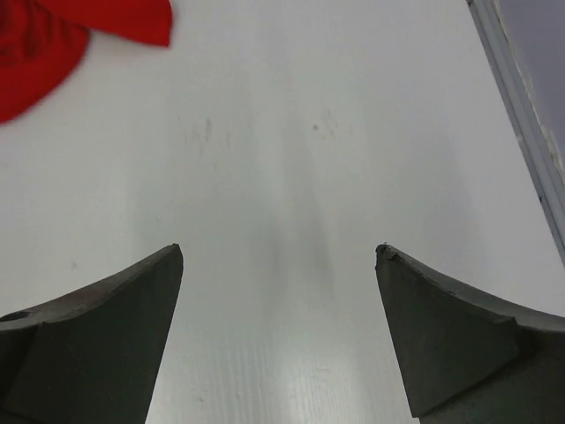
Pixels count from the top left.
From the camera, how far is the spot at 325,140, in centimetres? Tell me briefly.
The camera sees the spot at 325,140 at a depth of 30.2 cm.
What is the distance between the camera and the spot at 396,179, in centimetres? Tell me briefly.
From the lens, the spot at 396,179 is about 29.5 cm away.
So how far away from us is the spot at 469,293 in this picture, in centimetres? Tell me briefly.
Looking through the camera, the spot at 469,293 is about 9.2 cm away.
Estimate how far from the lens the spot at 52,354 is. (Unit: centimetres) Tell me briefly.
The camera is separated from the spot at 52,354 by 6.5 cm.
